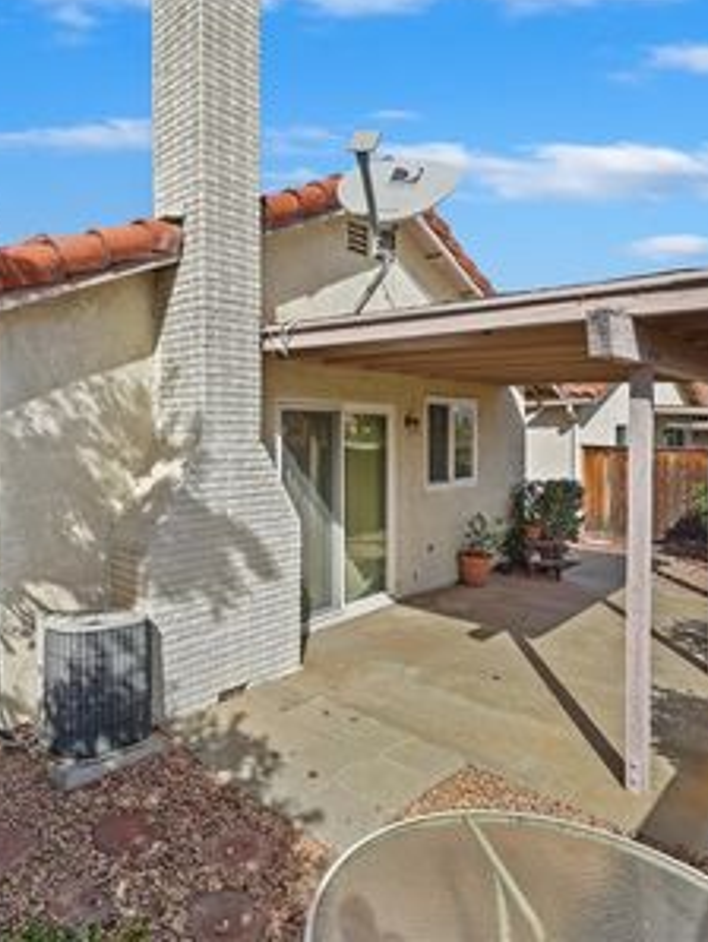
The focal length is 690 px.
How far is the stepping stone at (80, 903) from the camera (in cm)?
371.4
